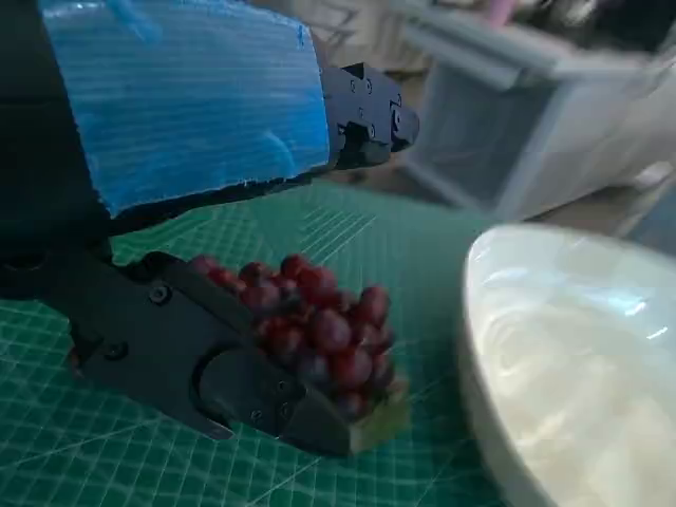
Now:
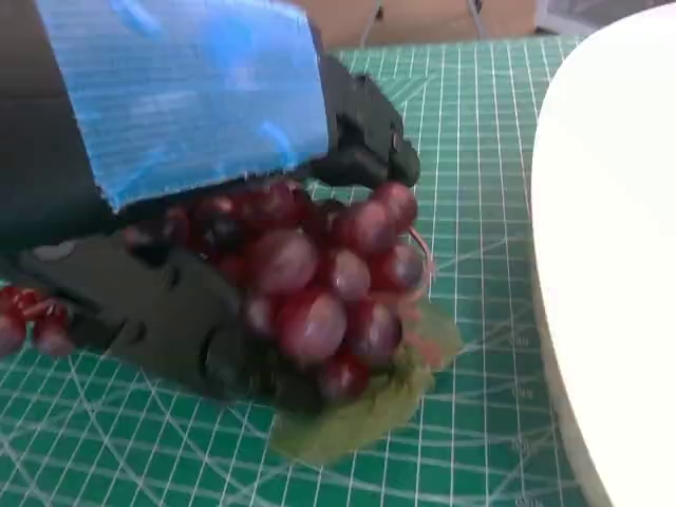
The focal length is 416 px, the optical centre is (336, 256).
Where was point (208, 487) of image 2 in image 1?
[261, 478]
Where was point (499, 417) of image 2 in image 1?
[433, 437]
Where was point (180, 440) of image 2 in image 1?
[233, 448]
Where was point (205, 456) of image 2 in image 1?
[255, 458]
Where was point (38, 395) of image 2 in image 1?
[101, 412]
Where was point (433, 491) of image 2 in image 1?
[403, 477]
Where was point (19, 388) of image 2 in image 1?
[80, 405]
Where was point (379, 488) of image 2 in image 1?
[372, 476]
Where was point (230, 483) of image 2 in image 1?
[276, 475]
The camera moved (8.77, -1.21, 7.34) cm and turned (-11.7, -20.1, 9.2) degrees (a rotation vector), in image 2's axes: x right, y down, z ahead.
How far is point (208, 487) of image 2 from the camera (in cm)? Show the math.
Same point in image 1: (261, 478)
Lens distortion: small
Corrected for the turn = (261, 478) rotated by (11.7, 20.1, -9.2) degrees = (436, 377)
Disparity in x = 436 - 208 = 228 px
Pixels from centre = 436 - 336 = 100 px
Depth = (focal length * move right - pixels from centre * move ahead) / disparity = (416 * 8.77 - 100 * 7.34) / 228 = (3648.32 - 734) / 228 = 2914.32 / 228 = 12.8 cm
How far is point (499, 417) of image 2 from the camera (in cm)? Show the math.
Same point in image 1: (433, 437)
Lens distortion: small
Corrected for the turn = (433, 437) rotated by (11.7, 20.1, -9.2) degrees = (621, 332)
Disparity in x = 621 - 499 = 122 px
Pixels from centre = 621 - 336 = 285 px
Depth = (focal length * move right - pixels from centre * move ahead) / disparity = (416 * 8.77 - 285 * 7.34) / 122 = (3648.32 - 2091.9) / 122 = 1556.42 / 122 = 12.8 cm
